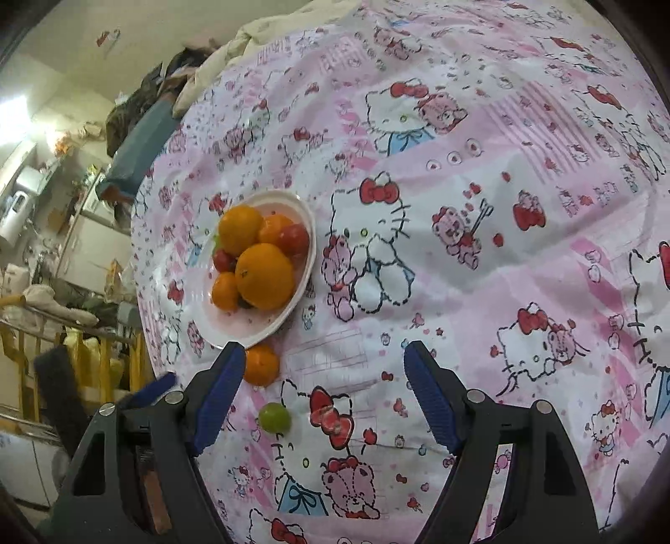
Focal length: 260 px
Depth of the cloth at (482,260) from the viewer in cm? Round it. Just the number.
17
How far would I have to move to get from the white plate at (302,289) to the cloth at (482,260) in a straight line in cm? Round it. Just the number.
15
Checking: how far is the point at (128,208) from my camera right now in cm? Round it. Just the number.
68
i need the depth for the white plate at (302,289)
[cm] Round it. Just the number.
23
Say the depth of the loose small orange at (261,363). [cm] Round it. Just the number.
23
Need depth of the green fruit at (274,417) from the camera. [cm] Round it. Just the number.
21
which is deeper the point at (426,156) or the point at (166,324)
point at (166,324)
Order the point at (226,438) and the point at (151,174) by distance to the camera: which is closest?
point at (226,438)
